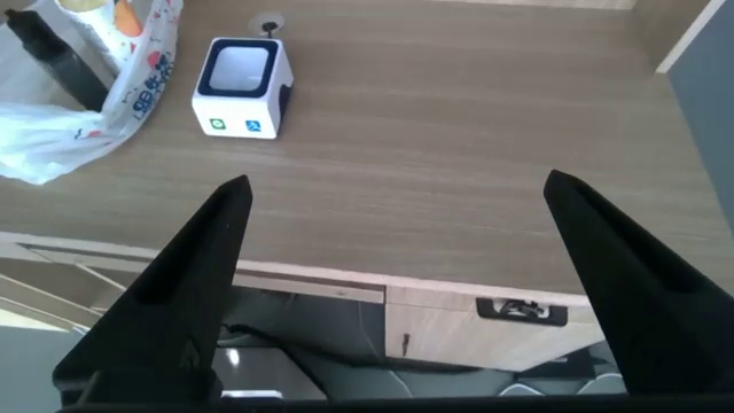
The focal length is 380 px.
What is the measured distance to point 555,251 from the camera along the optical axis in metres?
0.35

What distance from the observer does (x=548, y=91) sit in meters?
0.46

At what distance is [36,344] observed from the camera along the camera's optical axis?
3.138ft

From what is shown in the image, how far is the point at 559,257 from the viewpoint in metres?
0.35

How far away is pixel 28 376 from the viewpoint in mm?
919

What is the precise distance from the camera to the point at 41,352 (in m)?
0.95

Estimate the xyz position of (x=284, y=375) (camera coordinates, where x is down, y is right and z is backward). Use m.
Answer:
(0.418, -0.198, -0.915)

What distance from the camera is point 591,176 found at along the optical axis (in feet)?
1.32

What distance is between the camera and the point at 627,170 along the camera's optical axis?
0.41m

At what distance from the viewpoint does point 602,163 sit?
16.16 inches
